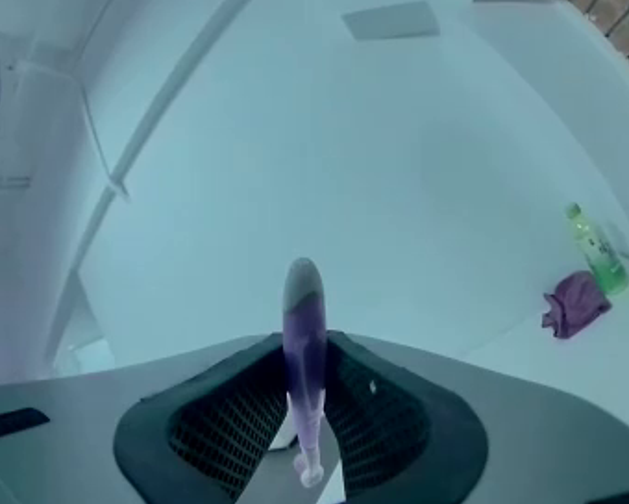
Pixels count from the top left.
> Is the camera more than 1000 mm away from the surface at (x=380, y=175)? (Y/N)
N
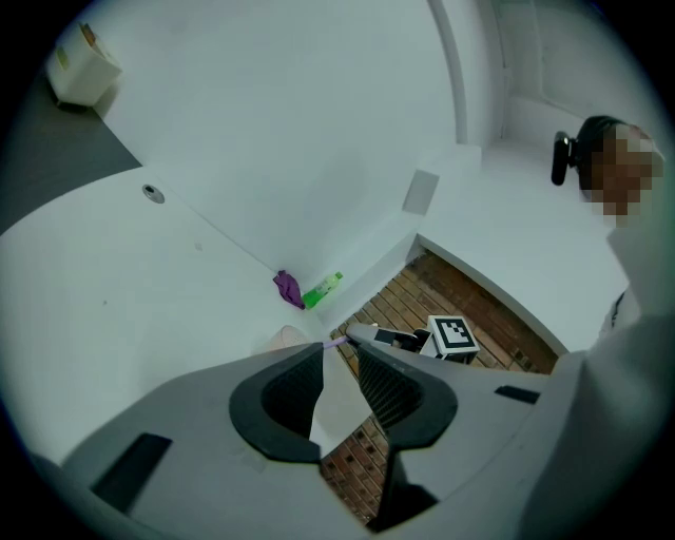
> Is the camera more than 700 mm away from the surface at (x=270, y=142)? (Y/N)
N
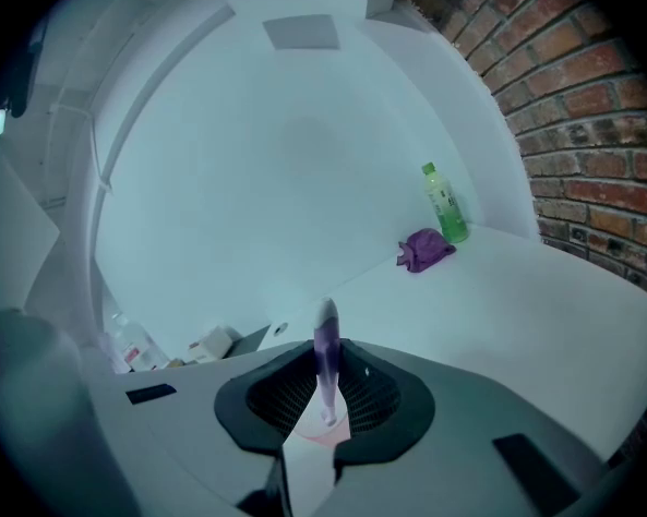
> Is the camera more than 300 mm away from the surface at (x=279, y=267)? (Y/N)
Y
